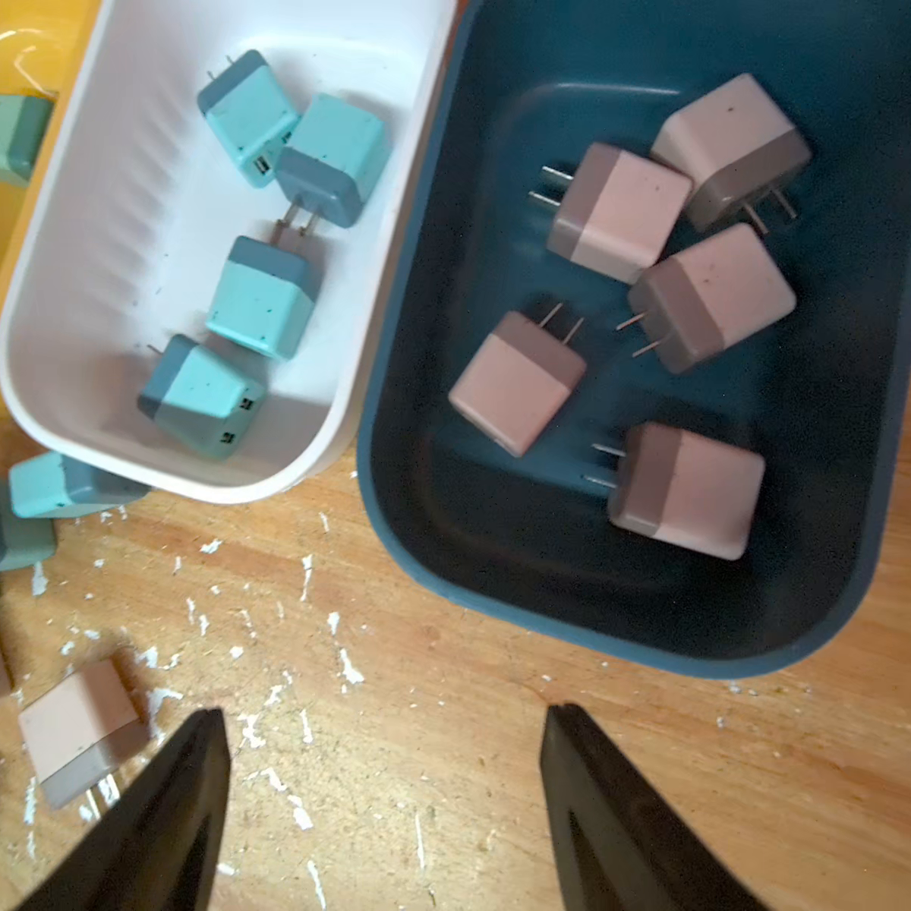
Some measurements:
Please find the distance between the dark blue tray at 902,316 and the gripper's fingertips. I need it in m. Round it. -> 0.19 m
